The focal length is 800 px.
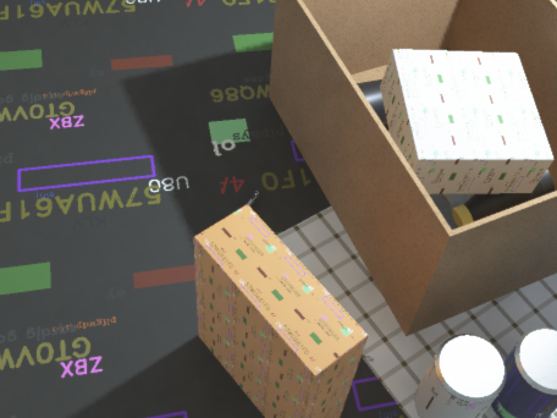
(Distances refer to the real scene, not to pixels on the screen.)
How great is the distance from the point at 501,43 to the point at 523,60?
49 mm

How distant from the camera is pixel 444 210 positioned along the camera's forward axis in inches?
39.88

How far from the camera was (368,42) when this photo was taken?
43.75 inches

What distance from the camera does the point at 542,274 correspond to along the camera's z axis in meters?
0.97

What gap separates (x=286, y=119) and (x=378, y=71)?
0.17m

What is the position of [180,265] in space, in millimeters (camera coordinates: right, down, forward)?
(-117, 68, 965)

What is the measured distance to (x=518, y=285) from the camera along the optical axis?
0.96 m

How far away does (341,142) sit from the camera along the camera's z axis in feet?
3.04

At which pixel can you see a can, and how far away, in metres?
(459, 384), 0.780 metres

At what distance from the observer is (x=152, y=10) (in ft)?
3.96

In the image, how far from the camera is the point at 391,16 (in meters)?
1.09

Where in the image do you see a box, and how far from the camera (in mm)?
(274,326), 694 mm

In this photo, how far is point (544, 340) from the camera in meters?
0.81

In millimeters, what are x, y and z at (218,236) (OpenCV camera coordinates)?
(-55, 25, 742)
